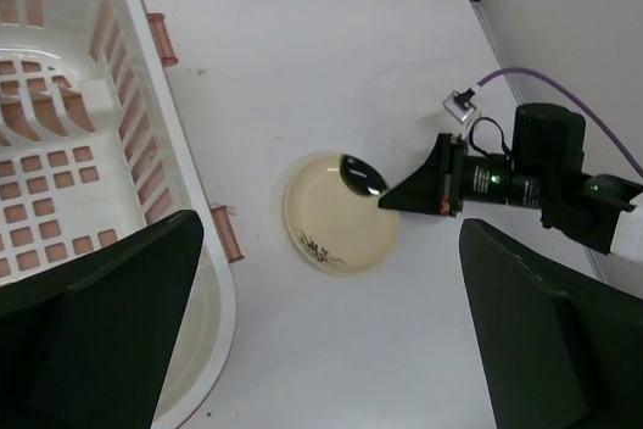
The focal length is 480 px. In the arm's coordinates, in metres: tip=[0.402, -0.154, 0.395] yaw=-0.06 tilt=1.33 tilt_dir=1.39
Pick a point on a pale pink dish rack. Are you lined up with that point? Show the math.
Pale pink dish rack: at (140, 31)
Going straight down, the gripper lands at: (156, 328)
Error right in the image ≈ -0.069 m
Error up in the image ≈ 0.202 m
Image right, in the arm's axes = (cos(yaw), sin(yaw)) = (cos(-0.06), sin(-0.06)) = (0.998, -0.060)
Image up, in the arm's axes = (-sin(yaw), cos(yaw)) = (0.060, 0.998)
Move = error right · image right + error up · image up = -0.069 · (0.998, -0.060) + 0.202 · (0.060, 0.998) = (-0.057, 0.206) m
New position = tip + move = (0.402, -0.154) + (-0.057, 0.206) = (0.345, 0.052) m
Length of the move = √((-0.057)² + 0.206²) = 0.214 m
Lined up (within 0.02 m)? 0.214 ≥ 0.02, so no
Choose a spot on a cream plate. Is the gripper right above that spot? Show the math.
Cream plate: at (335, 221)
Going straight down, the gripper lands at: (156, 328)
Error right in the image ≈ 0.185 m
Error up in the image ≈ 0.135 m
Image right, in the arm's axes = (cos(yaw), sin(yaw)) = (cos(-0.06), sin(-0.06)) = (0.998, -0.060)
Image up, in the arm's axes = (-sin(yaw), cos(yaw)) = (0.060, 0.998)
Move = error right · image right + error up · image up = 0.185 · (0.998, -0.060) + 0.135 · (0.060, 0.998) = (0.193, 0.124) m
New position = tip + move = (0.402, -0.154) + (0.193, 0.124) = (0.595, -0.030) m
Length of the move = √(0.193² + 0.124²) = 0.229 m
Lined up (within 0.02 m)? 0.229 ≥ 0.02, so no
